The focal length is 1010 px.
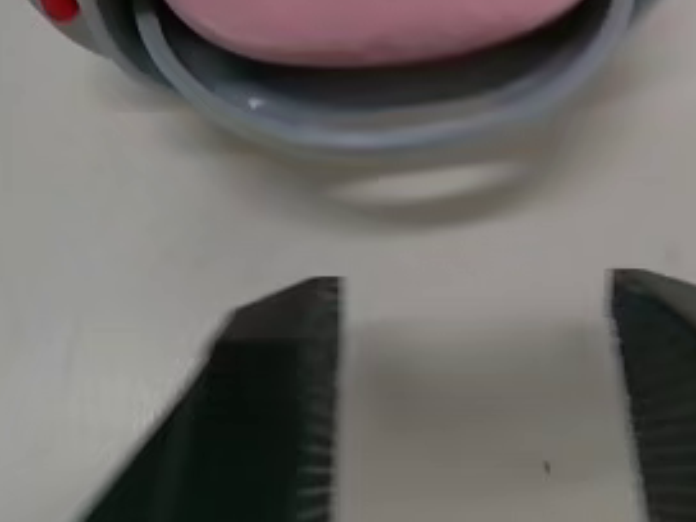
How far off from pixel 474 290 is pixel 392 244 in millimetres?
12

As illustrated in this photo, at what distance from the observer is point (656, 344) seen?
0.087m

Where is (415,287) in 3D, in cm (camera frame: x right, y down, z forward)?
(0.8, 0.3, 11.8)

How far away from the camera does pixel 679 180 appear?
0.122 m

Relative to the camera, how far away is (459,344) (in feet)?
0.367

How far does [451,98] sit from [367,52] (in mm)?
12

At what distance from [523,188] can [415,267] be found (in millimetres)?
17

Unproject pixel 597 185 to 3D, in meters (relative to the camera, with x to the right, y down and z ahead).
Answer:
(0.031, -0.009, 0.122)

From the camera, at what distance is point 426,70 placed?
0.348ft

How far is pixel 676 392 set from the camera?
8.0 cm

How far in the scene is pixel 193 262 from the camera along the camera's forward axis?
123 millimetres

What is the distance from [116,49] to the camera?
0.347ft

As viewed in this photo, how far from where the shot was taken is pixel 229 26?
0.098 meters

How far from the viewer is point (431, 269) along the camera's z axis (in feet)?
0.389

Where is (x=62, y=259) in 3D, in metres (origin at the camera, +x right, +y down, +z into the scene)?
(-0.035, 0.000, 0.125)

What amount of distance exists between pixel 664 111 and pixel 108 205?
0.071 m
